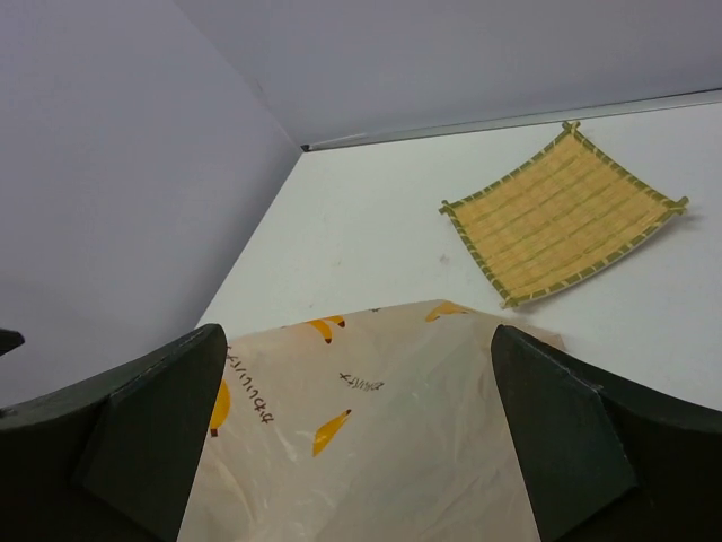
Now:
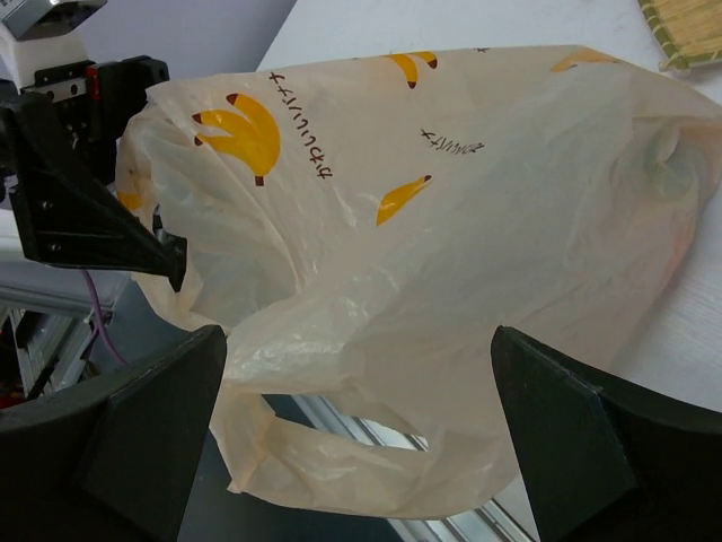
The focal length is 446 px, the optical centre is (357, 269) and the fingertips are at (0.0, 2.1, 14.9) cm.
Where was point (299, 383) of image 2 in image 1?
out of view
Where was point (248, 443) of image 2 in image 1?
out of view
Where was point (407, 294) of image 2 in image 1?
[341, 509]
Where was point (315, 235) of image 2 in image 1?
[263, 473]
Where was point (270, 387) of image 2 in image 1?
out of view
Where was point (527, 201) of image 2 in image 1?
[421, 421]
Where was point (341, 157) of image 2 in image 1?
[279, 403]
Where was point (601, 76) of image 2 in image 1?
[456, 323]
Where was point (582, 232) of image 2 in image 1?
[465, 438]
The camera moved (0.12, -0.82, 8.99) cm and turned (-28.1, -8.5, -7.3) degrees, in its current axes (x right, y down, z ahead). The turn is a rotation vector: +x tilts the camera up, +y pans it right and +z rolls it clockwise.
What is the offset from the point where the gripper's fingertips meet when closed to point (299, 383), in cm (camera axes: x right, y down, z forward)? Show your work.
Match in image 1: out of view, so can't triangulate
Estimated depth: about 19.9 cm
Right of the camera = (x - centre x) * depth / focal length = (299 - 357) * 19.9 / 446 = -2.6 cm
Down from the camera = (y - centre y) * depth / focal length = (383 - 269) * 19.9 / 446 = 5.1 cm
From the fingertips = (right, down, depth) - fingertips = (-2.6, 5.1, 19.9) - (0.0, 2.1, 14.9) = (-2.6, 3.0, 5.0) cm
Between the fingers? no
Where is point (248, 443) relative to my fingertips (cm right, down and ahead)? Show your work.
Match in image 1: out of view, so can't triangulate
Estimated depth: about 21.8 cm
Right of the camera = (x - centre x) * depth / focal length = (248 - 357) * 21.8 / 446 = -5.3 cm
Down from the camera = (y - centre y) * depth / focal length = (443 - 269) * 21.8 / 446 = 8.5 cm
From the fingertips = (right, down, depth) - fingertips = (-5.3, 8.5, 21.8) - (0.0, 2.1, 14.9) = (-5.3, 6.4, 6.9) cm
Between the fingers? no
